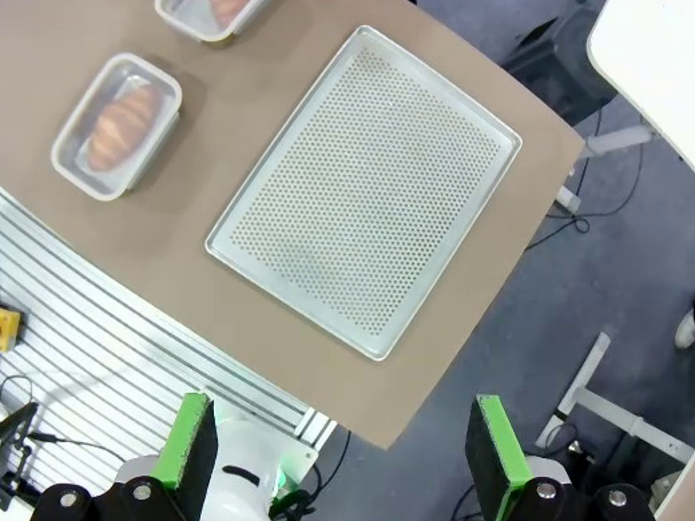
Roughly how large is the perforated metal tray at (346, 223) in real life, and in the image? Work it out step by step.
Physical span ≈ 41.1 cm
Edges: (290, 307), (443, 78)
Apparent span = sqrt((443 - 290)^2 + (307 - 78)^2) = 275 px
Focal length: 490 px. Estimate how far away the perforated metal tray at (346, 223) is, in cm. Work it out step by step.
Distance from the camera = focal length * physical span / apparent span = 490 * 41.1 / 275 = 73.2 cm
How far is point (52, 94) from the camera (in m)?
0.622
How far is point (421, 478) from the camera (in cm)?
168.8
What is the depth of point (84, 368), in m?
0.790
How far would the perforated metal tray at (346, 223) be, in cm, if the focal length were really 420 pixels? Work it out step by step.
Distance from the camera = focal length * physical span / apparent span = 420 * 41.1 / 275 = 62.8 cm
